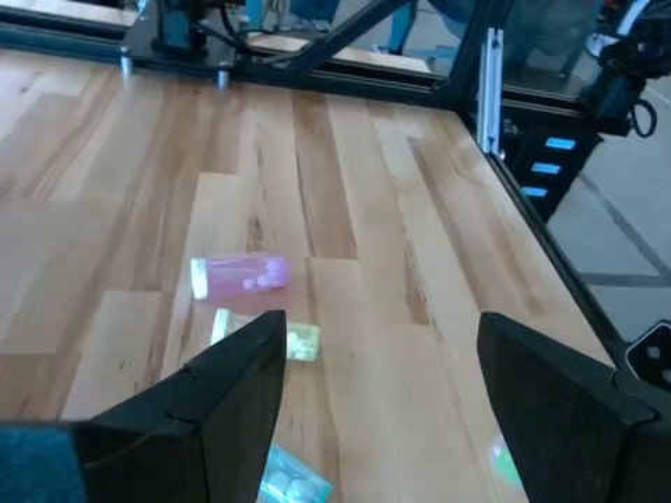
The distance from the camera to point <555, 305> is 36 centimeters.
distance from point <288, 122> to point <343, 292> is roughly 25 centimeters
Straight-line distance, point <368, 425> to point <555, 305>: 20 centimeters.
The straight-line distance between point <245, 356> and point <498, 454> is 23 centimeters.
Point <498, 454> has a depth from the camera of 25 centimeters.
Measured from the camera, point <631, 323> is 158 centimeters away.
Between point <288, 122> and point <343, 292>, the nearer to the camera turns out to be point <343, 292>.
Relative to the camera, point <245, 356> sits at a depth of 8 centimeters.
